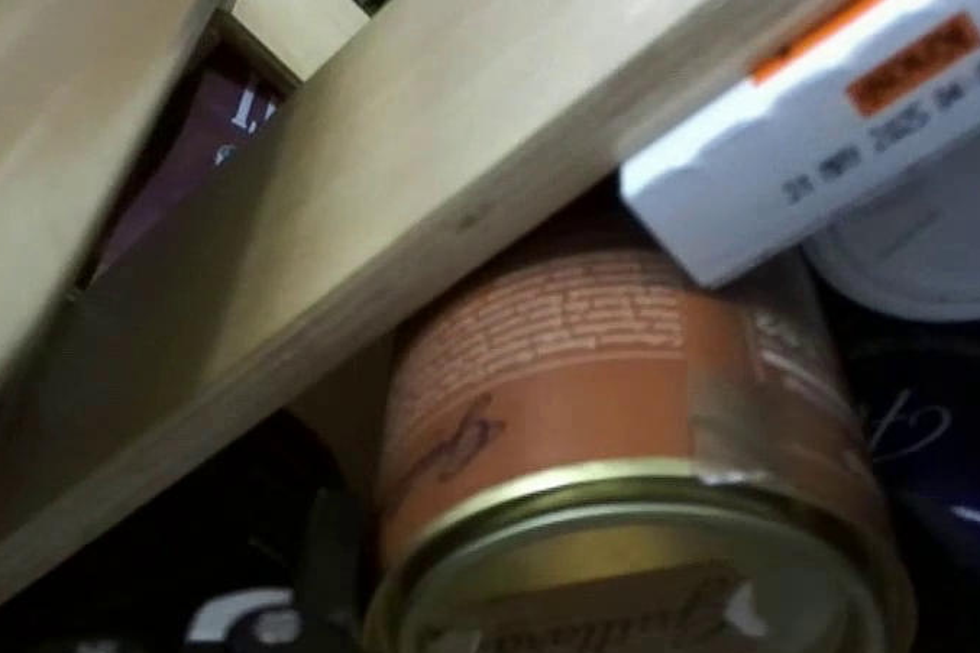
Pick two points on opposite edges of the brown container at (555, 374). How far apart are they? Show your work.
True size ≈ 6.9 cm
Opposite edges: (378, 577), (860, 419)
Size in pixels = sqrt((860 - 378)^2 + (577 - 419)^2) = 507 px
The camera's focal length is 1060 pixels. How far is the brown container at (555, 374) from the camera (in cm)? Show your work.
Depth = focal length * true size / size in pixels = 1060 * 6.9 / 507 = 14.4 cm
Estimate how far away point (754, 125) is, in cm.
13.2
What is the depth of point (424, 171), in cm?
16.7
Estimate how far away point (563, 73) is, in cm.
15.0
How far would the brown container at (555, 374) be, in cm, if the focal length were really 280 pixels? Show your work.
Depth = focal length * true size / size in pixels = 280 * 6.9 / 507 = 3.8 cm
